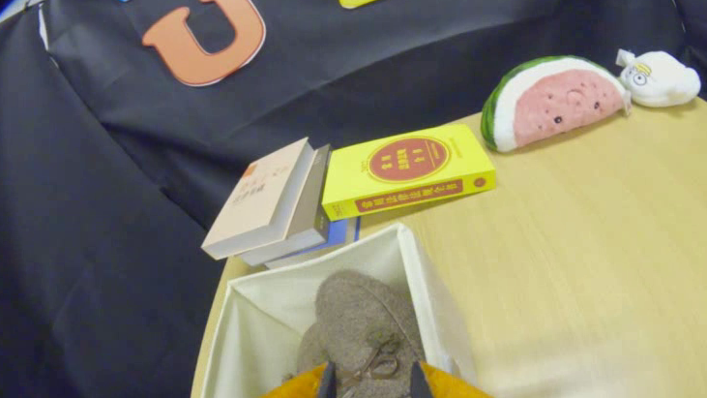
does the yellow book at (407, 169) exceed 21 centimeters in distance from the camera
(Y/N)

Y.

What's the range from the camera to the plush watermelon slice at (553, 100)?

41.8 centimeters.

The pale wooden table at (626, 262) and the yellow book at (407, 169): distance?

35.4 centimeters.

